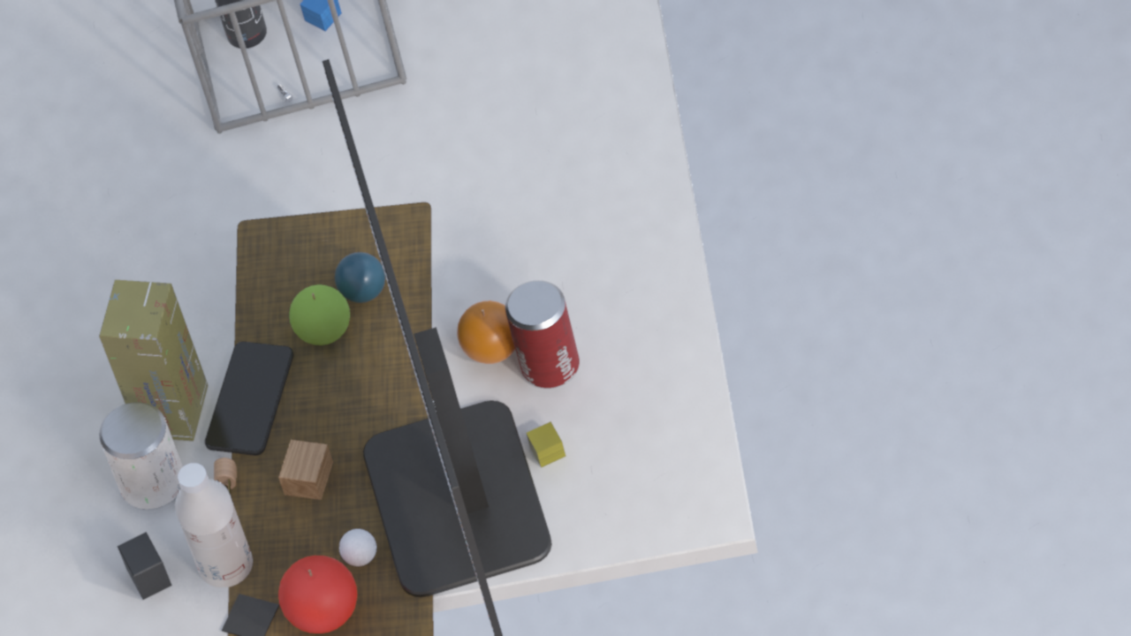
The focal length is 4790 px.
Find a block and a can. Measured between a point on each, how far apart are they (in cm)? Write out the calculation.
Block: at (306, 469), depth ≈ 522.1 cm
Can: at (542, 334), depth ≈ 519.2 cm
Offset across the image ≈ 29.7 cm
Depth offset = 522.1 - 519.2 = 2.9 cm
Total distance = √(offset across the image² + depth offset²) = √(29.7² + 2.9²) = 29.8 cm
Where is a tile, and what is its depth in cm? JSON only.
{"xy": [250, 617], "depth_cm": 516.3}
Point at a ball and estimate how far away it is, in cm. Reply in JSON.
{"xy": [358, 547], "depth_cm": 515.3}
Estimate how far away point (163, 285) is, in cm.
518.6
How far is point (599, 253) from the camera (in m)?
5.377
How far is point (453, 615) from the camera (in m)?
6.165
